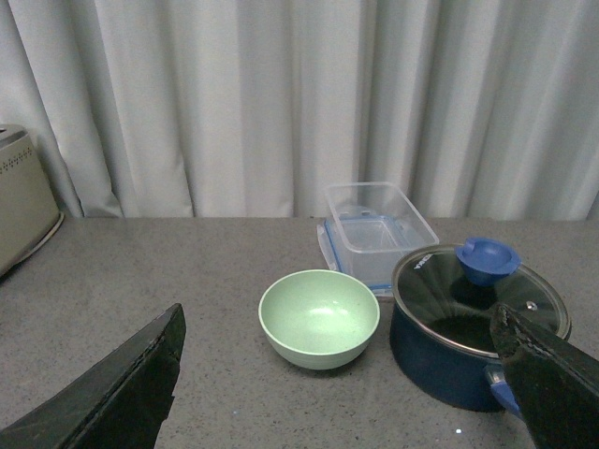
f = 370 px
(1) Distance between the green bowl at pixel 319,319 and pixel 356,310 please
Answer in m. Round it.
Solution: Approx. 0.05m
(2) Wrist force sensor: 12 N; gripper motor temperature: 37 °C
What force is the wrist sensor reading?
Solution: 12 N
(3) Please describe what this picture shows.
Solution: A gripper's dark fingers reach over a grey surface holding kitchenware, including a light green bowl, a clear plastic container and a dark blue pot with a lid, in front of a pale curtain.
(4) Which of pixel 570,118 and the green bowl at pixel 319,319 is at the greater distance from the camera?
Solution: Pixel 570,118
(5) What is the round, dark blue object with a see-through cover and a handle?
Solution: A pot with a glass lid
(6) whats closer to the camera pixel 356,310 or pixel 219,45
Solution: Pixel 356,310
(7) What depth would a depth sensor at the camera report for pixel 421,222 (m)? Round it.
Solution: Approx. 0.57m
